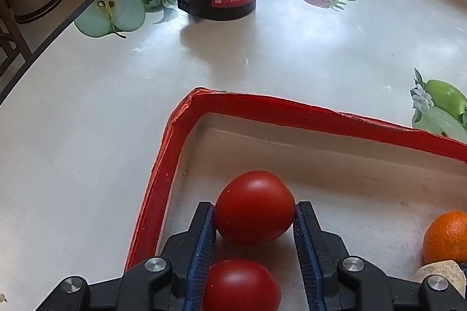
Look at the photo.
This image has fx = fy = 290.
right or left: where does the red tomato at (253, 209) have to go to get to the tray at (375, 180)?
right

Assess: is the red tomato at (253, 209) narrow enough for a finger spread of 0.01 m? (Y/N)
N

